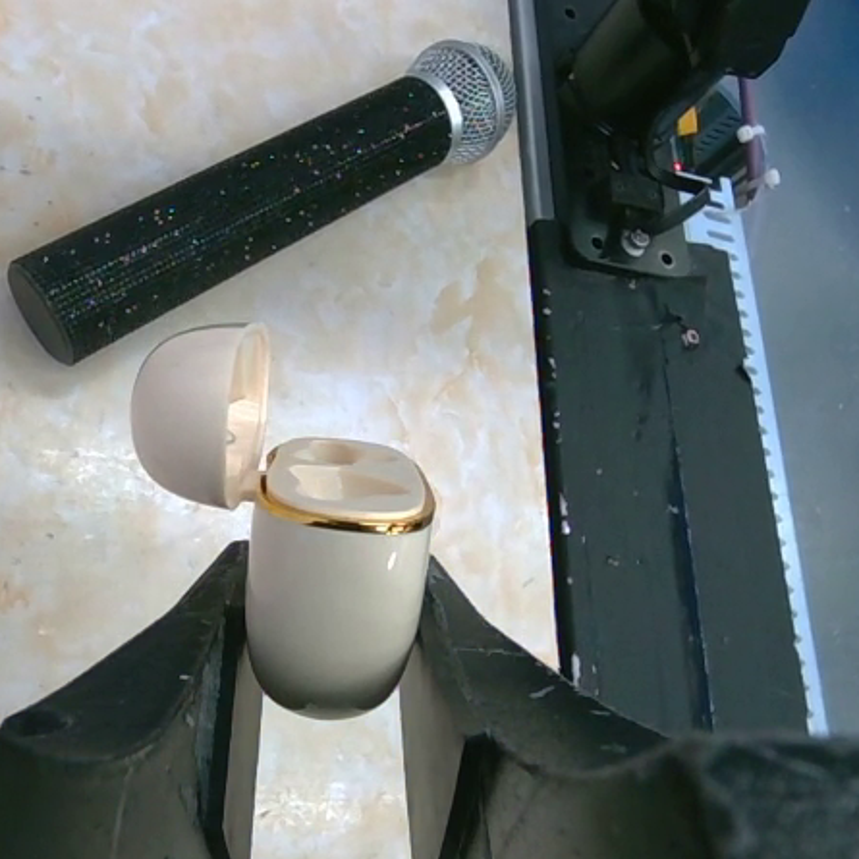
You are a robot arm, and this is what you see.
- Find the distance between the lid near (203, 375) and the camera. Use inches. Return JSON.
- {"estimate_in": 4.7}
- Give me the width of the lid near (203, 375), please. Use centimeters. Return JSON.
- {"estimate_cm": 2.0}
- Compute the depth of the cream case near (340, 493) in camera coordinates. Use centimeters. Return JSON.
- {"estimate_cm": 9.8}
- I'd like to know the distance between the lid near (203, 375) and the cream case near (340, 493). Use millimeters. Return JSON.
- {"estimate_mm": 34}
